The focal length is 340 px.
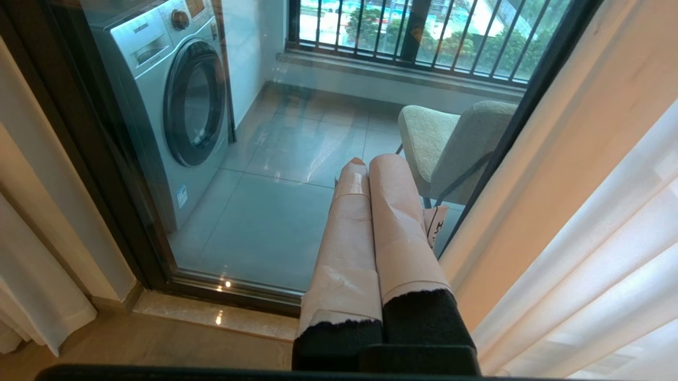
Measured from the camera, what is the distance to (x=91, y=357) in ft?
3.444

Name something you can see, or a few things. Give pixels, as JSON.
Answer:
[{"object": "glass", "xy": [265, 186]}, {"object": "sheer panel", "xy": [598, 254]}]
